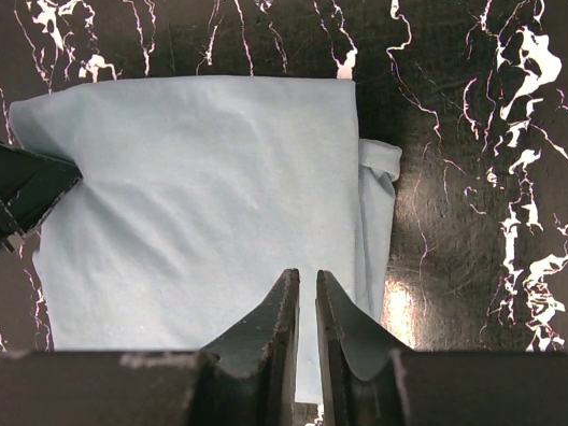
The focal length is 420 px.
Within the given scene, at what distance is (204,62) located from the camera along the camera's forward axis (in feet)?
1.026

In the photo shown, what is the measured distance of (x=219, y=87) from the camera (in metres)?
0.290

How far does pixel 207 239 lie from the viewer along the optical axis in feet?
0.994

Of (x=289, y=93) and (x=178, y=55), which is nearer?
(x=289, y=93)

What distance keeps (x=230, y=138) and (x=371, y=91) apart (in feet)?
0.335

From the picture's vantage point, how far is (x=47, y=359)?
35 mm

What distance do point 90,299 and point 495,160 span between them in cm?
31.2

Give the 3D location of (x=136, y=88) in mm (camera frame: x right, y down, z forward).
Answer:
(-102, -86, 300)

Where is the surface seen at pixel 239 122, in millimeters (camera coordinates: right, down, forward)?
(-29, -61, 286)

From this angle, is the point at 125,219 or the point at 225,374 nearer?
the point at 225,374

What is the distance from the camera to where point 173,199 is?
11.95 inches

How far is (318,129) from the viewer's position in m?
0.274

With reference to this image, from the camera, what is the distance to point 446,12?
0.273m

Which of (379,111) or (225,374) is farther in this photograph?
(379,111)

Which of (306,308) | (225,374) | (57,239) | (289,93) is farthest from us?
(57,239)

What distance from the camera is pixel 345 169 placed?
0.901ft

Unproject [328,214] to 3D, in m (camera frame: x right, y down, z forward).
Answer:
(0.030, 0.001, 0.282)

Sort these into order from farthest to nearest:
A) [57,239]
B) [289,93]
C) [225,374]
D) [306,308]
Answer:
1. [57,239]
2. [306,308]
3. [289,93]
4. [225,374]

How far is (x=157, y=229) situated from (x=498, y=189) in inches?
9.52

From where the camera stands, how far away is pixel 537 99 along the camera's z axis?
0.882 ft

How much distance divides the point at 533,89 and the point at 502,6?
57mm

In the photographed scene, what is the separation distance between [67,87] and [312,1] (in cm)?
19.9

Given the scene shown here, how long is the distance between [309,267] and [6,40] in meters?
0.294
